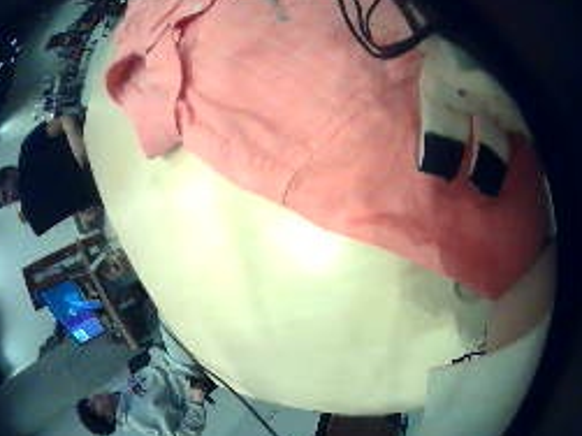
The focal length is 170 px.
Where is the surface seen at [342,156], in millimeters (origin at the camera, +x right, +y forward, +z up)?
(26, 89, 31)

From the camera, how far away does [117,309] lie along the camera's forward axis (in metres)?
0.53

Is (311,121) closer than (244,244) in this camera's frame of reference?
Yes

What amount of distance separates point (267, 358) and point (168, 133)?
242mm

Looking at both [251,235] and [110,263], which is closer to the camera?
[251,235]

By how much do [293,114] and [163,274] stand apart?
0.25 metres

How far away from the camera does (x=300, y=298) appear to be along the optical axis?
12.1cm

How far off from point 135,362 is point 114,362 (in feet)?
2.48

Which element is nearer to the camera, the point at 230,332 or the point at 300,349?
the point at 300,349

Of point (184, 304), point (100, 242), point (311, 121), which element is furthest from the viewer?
point (100, 242)

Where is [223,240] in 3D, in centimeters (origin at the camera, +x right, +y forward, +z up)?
(-5.5, 13.5, -1.7)

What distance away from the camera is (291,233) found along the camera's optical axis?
0.11 m

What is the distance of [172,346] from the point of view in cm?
61.3

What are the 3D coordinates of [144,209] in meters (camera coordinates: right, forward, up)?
(-0.181, 0.173, 0.020)

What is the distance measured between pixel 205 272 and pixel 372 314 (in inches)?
6.03

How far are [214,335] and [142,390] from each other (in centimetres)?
104.1

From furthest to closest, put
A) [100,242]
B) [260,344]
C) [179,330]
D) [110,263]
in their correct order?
[100,242], [110,263], [179,330], [260,344]

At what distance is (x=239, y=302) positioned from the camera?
0.15 metres

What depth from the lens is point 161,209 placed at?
0.16 metres

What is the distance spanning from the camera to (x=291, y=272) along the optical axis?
11.9cm

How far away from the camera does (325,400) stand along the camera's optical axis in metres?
0.14

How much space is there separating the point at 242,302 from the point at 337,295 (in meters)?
0.09

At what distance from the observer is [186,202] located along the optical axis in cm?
14.1
